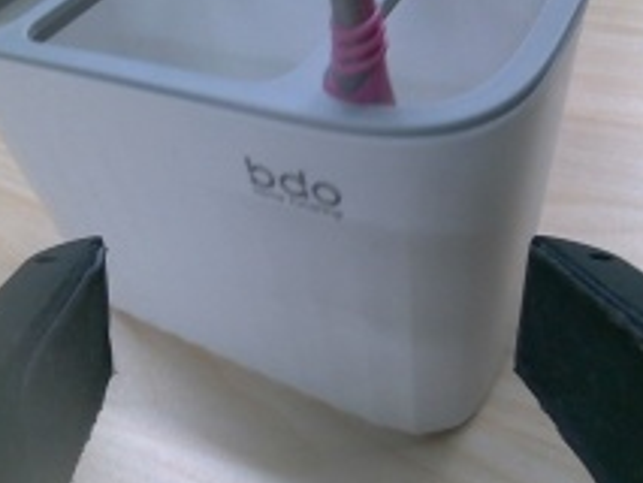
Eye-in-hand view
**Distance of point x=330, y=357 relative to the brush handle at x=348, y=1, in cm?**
~9.9 cm.

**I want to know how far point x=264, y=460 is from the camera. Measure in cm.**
~18.8 cm.

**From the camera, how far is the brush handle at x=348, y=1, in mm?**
~94 mm.

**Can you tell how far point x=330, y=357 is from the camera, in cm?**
~17.0 cm.

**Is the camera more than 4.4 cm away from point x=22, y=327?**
Yep.

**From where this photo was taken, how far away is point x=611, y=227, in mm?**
~235 mm.

